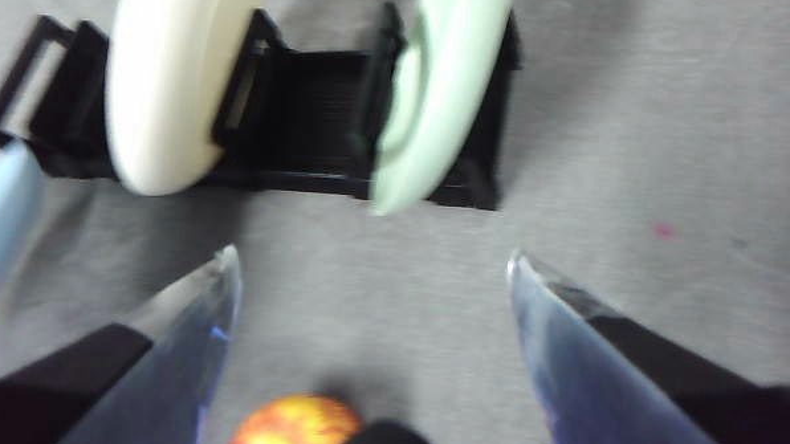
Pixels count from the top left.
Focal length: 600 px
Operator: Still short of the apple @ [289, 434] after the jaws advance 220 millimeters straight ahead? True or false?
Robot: False
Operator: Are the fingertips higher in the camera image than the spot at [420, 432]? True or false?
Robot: True
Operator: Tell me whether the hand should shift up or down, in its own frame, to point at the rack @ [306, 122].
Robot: Down
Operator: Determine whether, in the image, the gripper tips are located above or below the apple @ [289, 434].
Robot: Above
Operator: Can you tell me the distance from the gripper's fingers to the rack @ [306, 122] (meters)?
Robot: Roughly 0.327 meters
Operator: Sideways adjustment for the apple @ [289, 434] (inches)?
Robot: 1.6 inches to the left
